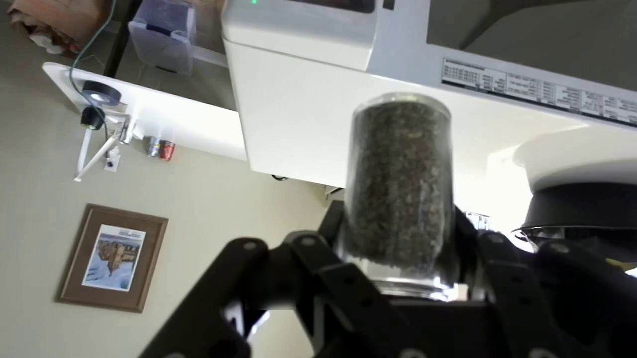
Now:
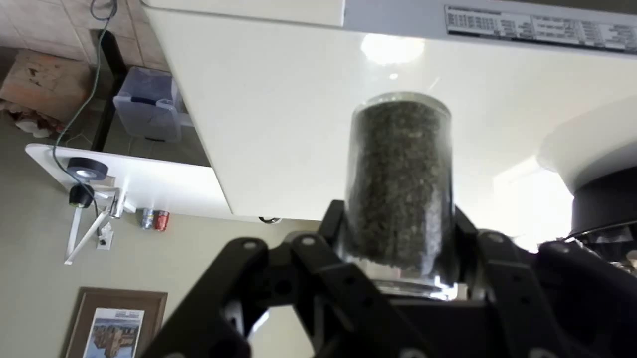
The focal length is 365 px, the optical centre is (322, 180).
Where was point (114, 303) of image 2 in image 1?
[118, 222]
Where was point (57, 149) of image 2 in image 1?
[74, 71]
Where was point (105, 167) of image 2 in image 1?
[119, 94]
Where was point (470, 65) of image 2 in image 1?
[454, 104]
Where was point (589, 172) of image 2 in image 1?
[548, 179]
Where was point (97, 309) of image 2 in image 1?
[102, 225]
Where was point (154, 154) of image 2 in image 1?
[164, 85]
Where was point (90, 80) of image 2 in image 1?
[107, 1]
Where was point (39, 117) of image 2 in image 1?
[53, 32]
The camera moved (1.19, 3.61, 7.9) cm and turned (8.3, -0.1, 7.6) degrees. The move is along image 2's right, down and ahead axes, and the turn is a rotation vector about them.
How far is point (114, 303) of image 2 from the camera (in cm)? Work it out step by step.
Same point in image 1: (118, 222)
Lens distortion: small
With the camera's turn undone = (118, 222) rotated by (-8.3, 0.1, -7.6) degrees = (123, 305)
Shift in x = 123 - 114 = 9 px, too small to triangulate
Estimated depth ~ 217.9 cm
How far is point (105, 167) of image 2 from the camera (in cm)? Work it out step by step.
Same point in image 1: (119, 94)
Lens distortion: small
With the camera's turn undone = (119, 94) rotated by (-8.3, 0.1, -7.6) degrees = (117, 175)
Shift in x = 117 - 105 = 12 px
Pixels from centre = 117 - 322 = -205 px
Depth = (focal length * move right - pixels from centre * move ahead) / shift = (365 * 1.19 - (-205) * 7.9) / 12 = (434.35 - (-1619.5)) / 12 = 2053.85 / 12 = 171.2 cm
